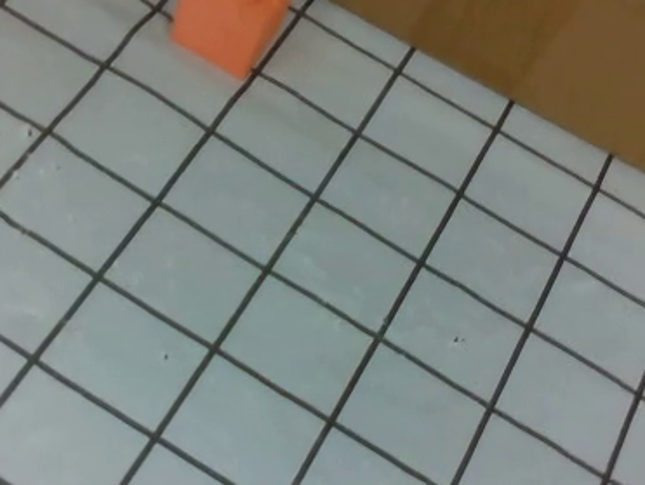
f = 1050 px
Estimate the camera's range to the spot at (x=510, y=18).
42.3 cm.
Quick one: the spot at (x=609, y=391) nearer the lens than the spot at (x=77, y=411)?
No.
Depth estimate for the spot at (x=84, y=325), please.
34.9 cm.
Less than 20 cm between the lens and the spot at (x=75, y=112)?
No.
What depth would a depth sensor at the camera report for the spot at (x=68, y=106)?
39.2 cm.
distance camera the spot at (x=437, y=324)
39.1 cm.
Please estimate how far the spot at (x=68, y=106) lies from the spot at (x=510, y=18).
17.2 cm.
